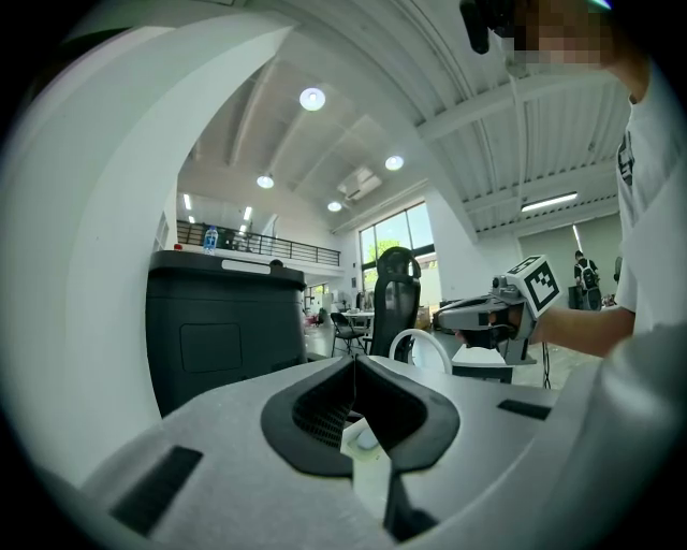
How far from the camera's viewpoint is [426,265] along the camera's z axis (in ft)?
15.619

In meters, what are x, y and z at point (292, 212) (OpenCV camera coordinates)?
(-2.124, -2.374, 5.839)

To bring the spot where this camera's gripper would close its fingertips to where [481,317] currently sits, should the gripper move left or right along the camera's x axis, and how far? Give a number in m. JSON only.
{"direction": "right", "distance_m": 0.188}

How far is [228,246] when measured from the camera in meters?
4.586

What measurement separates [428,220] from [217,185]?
272.60 inches

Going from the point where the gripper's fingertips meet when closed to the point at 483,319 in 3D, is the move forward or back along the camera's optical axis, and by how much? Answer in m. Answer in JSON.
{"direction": "forward", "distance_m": 0.084}

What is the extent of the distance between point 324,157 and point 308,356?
5.357 m

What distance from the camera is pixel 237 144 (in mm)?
3459

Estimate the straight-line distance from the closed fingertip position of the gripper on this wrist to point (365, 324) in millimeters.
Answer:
3032

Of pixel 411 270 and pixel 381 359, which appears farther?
pixel 411 270

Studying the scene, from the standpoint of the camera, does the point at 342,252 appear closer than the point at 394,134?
No

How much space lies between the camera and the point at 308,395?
0.211 ft

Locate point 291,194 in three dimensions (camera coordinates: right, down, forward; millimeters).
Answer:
(-2183, -3058, 5743)

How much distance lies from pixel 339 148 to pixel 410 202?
2854 mm

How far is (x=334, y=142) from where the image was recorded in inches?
151.12

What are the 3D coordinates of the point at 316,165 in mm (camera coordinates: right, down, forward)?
(-1005, -3421, 4546)

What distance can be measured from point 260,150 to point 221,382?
5.947 metres

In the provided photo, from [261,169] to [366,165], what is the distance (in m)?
3.585

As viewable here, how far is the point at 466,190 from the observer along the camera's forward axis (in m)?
2.168

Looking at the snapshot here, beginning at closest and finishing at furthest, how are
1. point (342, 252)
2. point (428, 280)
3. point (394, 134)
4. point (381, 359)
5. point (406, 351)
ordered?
1. point (381, 359)
2. point (406, 351)
3. point (394, 134)
4. point (428, 280)
5. point (342, 252)

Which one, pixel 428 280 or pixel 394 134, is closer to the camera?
pixel 394 134

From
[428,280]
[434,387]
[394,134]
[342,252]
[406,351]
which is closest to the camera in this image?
[434,387]

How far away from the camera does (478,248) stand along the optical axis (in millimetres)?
3551

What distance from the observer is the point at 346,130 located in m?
3.355

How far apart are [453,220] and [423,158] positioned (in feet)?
11.215

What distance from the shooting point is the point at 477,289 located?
349.8 cm

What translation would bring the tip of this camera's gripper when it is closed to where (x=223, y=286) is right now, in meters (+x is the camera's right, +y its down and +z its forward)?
(-0.340, -0.020, 0.263)
